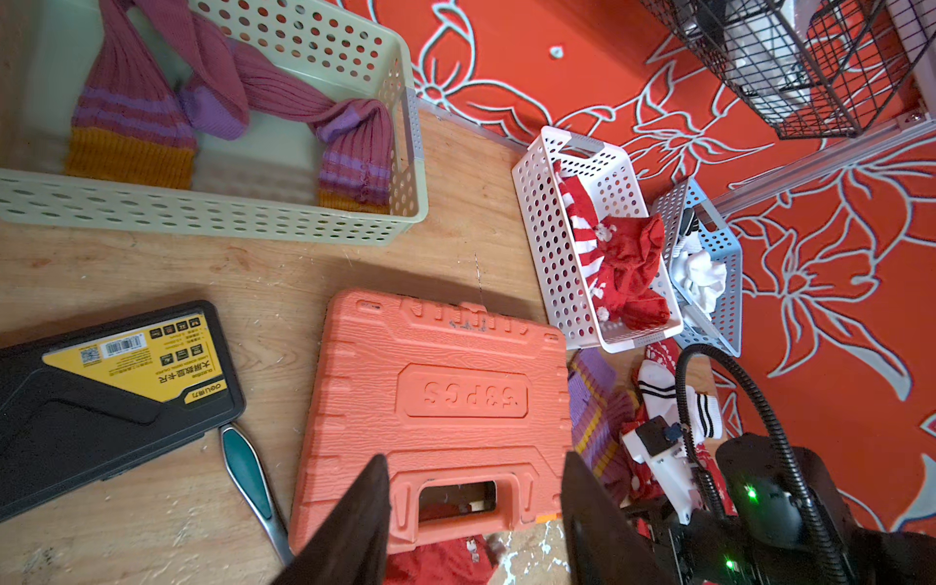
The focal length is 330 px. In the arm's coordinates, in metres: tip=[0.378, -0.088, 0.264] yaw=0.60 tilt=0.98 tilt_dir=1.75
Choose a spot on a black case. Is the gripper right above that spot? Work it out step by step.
Black case: pixel (101, 399)
Spot straight below the gripper: (340, 443)
Gap right in the image ≈ -0.143 m
Gap up in the image ≈ 0.025 m
Image right, in the arm's axes = (cos(yaw), sin(yaw)) = (cos(0.60), sin(0.60)) = (0.825, 0.565)
Image up, in the arm's axes = (-sin(yaw), cos(yaw)) = (-0.565, 0.825)
Move = gap right * image right + gap up * image up = -0.143 * (0.825, 0.565) + 0.025 * (-0.565, 0.825) = (-0.132, -0.060) m
Goal = tip + move = (0.378, -0.088) + (-0.132, -0.060) = (0.246, -0.148) m
Distance to move = sqrt((-0.132)^2 + (-0.060)^2) = 0.145 m
Lined up (within 0.02 m)? 0.145 >= 0.02, so no
